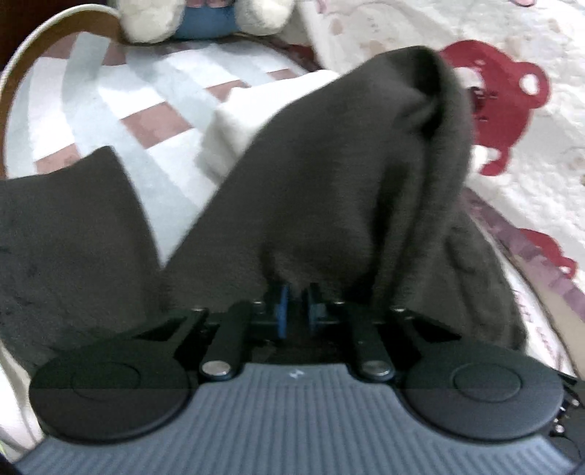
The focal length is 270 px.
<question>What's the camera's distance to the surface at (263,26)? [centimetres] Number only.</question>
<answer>38.5</answer>
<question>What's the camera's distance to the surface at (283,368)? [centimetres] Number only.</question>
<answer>6.1</answer>
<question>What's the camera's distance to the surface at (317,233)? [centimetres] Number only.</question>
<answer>13.9</answer>
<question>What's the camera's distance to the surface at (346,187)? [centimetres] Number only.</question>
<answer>14.3</answer>
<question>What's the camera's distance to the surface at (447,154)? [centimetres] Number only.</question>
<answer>14.5</answer>
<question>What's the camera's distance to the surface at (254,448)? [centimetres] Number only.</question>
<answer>3.7</answer>
